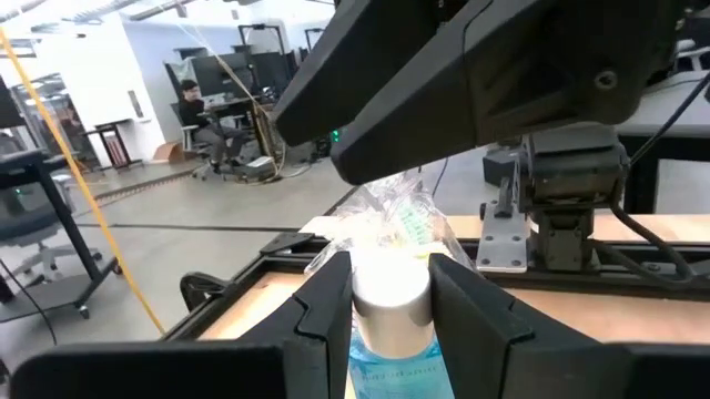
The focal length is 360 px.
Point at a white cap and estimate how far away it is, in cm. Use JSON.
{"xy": [391, 275], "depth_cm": 10.0}
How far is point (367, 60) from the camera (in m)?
0.116
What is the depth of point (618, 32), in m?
0.084
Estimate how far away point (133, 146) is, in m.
5.784
